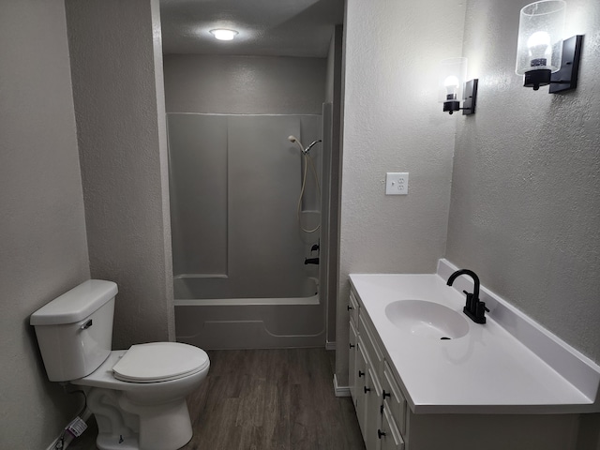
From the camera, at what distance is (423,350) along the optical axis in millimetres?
1312

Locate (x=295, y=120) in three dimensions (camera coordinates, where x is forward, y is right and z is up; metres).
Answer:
(3.36, -0.04, 0.89)

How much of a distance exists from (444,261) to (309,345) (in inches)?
49.9

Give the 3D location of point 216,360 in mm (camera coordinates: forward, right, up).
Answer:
(2725, -577, -931)

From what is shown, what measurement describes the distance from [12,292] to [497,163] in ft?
6.58

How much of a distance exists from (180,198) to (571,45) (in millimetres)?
2970

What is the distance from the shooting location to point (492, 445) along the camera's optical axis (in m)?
1.11

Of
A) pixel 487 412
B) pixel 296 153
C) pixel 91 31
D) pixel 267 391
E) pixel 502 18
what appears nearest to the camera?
pixel 487 412

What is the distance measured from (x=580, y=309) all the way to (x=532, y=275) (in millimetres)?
240

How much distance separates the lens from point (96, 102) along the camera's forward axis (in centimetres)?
199

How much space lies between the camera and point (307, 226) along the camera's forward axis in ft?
11.5

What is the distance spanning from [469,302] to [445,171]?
759 millimetres

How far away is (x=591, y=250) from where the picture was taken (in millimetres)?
1098

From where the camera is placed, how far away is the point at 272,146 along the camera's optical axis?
341 centimetres

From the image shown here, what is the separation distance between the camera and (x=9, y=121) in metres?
1.54

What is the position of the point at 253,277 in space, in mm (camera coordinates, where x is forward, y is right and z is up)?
(3559, -417, -476)

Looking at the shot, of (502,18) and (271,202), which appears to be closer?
(502,18)

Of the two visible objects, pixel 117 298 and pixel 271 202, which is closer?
pixel 117 298

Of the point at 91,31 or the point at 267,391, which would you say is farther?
the point at 267,391

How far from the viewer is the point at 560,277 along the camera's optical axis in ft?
4.03

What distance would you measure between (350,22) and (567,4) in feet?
3.28

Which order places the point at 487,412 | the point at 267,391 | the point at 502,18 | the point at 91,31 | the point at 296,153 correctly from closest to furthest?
the point at 487,412 < the point at 502,18 < the point at 91,31 < the point at 267,391 < the point at 296,153

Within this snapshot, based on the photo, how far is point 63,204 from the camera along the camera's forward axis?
1.90m
